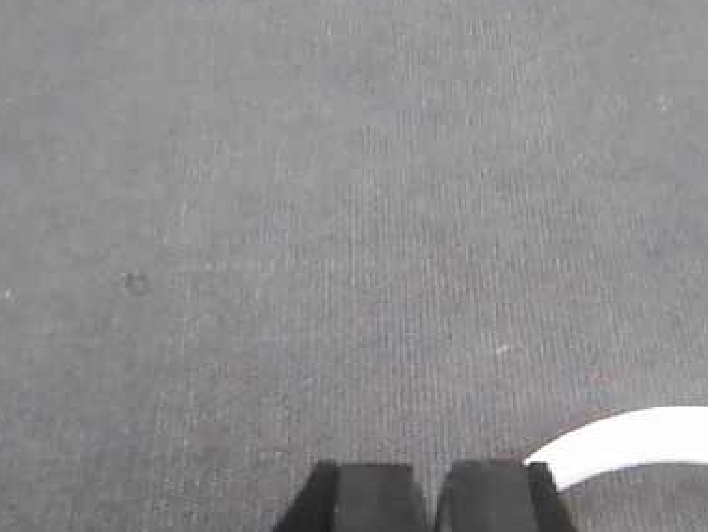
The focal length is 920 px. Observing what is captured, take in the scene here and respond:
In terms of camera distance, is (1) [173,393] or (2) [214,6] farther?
(2) [214,6]

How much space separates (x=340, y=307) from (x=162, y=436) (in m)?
0.07

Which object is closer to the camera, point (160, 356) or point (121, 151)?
point (160, 356)

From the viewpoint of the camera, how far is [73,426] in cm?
29.7

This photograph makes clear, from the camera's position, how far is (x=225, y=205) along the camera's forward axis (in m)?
0.34

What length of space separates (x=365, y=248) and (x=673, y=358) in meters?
0.11

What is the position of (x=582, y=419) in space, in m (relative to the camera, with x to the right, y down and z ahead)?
(0.072, 0.048, 0.281)

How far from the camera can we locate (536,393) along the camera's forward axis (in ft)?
0.94

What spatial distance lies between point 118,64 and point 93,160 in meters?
0.05

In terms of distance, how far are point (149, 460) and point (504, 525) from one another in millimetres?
217

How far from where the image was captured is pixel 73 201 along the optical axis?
0.34 m

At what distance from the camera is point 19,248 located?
33.6cm

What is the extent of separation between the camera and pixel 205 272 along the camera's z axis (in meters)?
0.32

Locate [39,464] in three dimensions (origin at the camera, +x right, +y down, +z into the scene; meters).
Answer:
(-0.097, 0.062, 0.292)

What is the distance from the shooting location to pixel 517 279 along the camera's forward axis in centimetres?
30.9

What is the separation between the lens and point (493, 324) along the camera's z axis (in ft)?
0.99

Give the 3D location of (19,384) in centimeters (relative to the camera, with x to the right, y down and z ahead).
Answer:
(-10.9, 3.9, 30.7)

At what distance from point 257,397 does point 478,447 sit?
2.85 inches

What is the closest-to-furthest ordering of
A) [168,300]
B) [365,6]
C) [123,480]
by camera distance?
1. [123,480]
2. [168,300]
3. [365,6]

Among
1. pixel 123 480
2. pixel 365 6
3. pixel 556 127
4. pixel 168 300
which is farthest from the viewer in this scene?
pixel 365 6

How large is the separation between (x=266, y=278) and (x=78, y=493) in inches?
3.56

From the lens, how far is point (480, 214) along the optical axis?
325 mm
